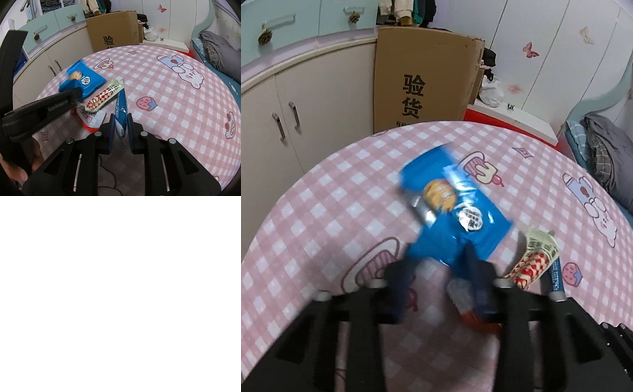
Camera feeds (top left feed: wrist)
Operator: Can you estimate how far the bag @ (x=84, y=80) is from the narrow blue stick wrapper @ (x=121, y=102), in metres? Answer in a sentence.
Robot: In the real scene, the narrow blue stick wrapper @ (x=121, y=102) and the bag @ (x=84, y=80) are separated by 0.089 metres, point to point.
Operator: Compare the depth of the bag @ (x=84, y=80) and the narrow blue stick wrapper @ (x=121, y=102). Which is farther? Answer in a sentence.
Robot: For the bag @ (x=84, y=80) versus the narrow blue stick wrapper @ (x=121, y=102), the deeper object is the bag.
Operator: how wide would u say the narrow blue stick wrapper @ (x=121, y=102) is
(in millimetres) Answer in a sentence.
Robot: The narrow blue stick wrapper @ (x=121, y=102) is roughly 17 millimetres across.
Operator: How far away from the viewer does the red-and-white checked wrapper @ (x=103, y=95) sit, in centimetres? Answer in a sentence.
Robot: The estimated depth of the red-and-white checked wrapper @ (x=103, y=95) from the camera is 14.2 centimetres.
